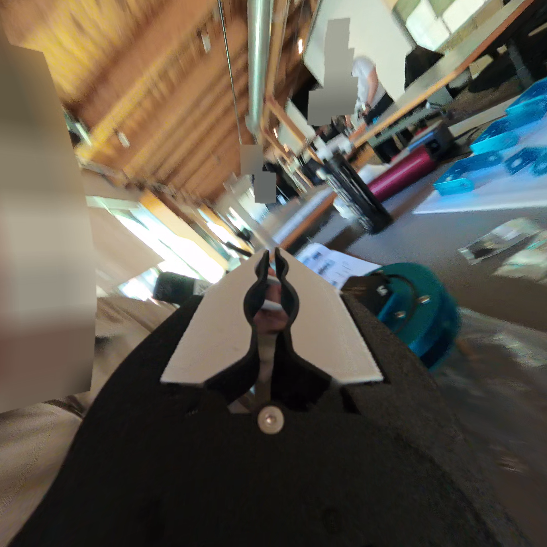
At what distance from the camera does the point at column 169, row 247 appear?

4.995 m

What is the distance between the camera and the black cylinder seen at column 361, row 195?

0.457 m

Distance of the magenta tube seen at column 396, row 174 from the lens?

0.523 m

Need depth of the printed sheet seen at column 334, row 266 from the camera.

0.514 m

